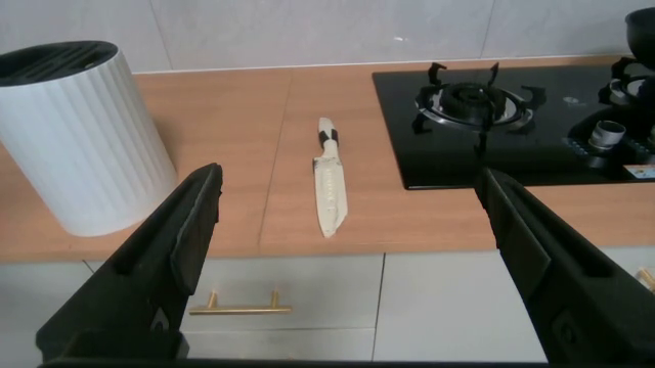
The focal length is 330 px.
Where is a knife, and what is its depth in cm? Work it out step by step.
Location: (330, 189)
Edge pixels: (314, 178), (342, 176)
Apparent size = sqrt((342 - 314)**2 + (178 - 176)**2) = 28 px
Physical size ~ 4.1 cm
Depth = focal length * physical size / apparent size = 330 * 4.1 / 28 = 48.3 cm
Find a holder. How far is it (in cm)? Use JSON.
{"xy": [84, 138], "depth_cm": 34.1}
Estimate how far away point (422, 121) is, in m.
0.609
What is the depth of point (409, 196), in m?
0.456
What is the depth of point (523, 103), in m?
0.643
